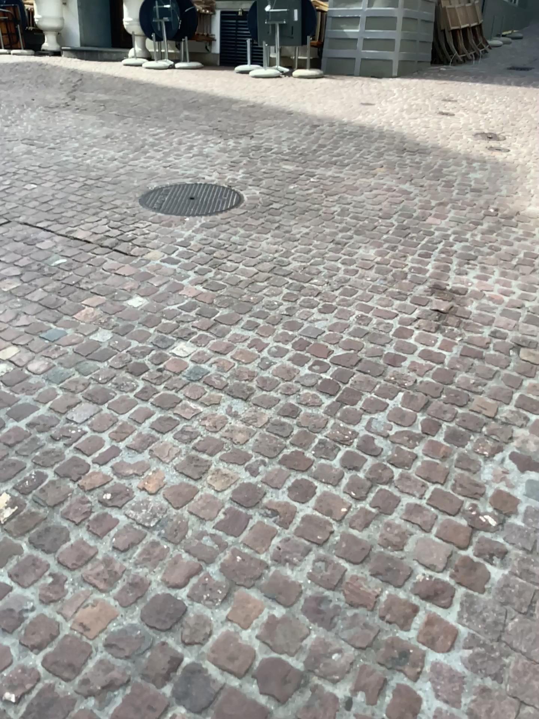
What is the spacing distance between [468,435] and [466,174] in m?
3.33

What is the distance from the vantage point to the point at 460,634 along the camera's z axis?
1.48 meters

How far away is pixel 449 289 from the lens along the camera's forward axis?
3.05 meters

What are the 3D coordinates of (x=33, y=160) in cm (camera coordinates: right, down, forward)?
(-197, -160, 495)

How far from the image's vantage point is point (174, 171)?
4.64 metres

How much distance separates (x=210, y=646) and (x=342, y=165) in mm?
4249

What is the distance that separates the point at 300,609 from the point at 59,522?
0.75 metres

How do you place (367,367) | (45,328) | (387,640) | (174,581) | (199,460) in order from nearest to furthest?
1. (387,640)
2. (174,581)
3. (199,460)
4. (367,367)
5. (45,328)

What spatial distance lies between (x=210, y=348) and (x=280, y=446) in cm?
67

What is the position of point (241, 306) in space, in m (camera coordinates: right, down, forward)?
(-0.13, -0.22, 2.85)

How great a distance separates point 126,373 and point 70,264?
3.81 ft

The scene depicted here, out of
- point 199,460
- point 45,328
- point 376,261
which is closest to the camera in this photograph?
point 199,460

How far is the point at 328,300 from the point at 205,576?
5.40 feet

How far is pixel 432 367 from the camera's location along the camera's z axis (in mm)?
2447

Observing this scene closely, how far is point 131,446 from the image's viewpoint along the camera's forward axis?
6.63 ft

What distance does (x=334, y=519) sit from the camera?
1.77 meters

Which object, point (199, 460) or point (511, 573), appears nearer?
point (511, 573)

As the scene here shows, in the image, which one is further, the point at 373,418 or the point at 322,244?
the point at 322,244

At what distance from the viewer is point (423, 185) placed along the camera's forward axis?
4531 mm

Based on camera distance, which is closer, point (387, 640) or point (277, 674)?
point (277, 674)

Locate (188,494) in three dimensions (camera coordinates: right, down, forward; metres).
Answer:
(-0.25, 0.44, 1.83)

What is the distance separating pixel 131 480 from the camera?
74.2 inches

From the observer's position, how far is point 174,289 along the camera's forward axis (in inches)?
117
